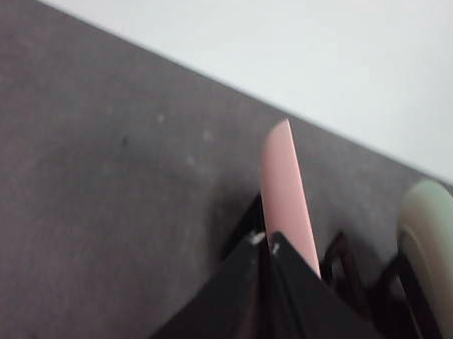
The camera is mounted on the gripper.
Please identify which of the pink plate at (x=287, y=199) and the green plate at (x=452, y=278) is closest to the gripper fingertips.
The pink plate
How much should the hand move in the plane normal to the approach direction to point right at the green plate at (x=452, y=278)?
Right: 5.1 inches; down: 5.2 inches
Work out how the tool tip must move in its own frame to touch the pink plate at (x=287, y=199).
Right: 0.5 inches; down: 2.4 inches; forward: 5.6 inches
